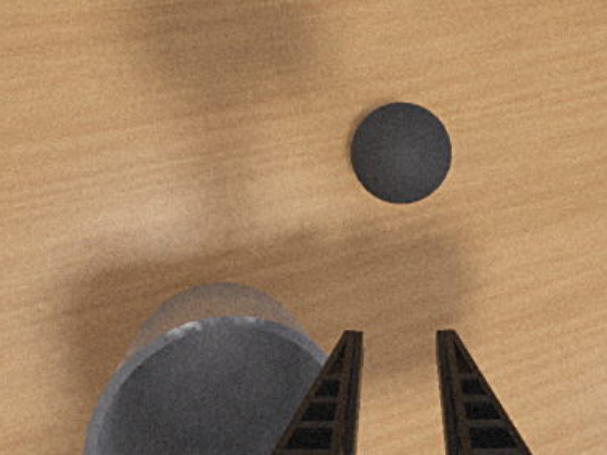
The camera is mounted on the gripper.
Your fingertips get to the ball seen at [401, 153] if you move the hand 1 millimeter right, 7 millimeters up and 108 millimeters forward.
In the plane perpendicular to the gripper's axis, the tool must move to align with the mug seen at [184, 433] by 87 millimeters left and 100 millimeters down.
Laterally, pixel [590, 172] lies away from the gripper tips by 99 millimeters right.
Projected onto the approach axis, the distance from the fingertips to the mug seen at [184, 433] comes to 69 millimeters.
Counting only the direction the gripper points, pixel [590, 172] is ahead of the jaw tips by 175 millimeters.
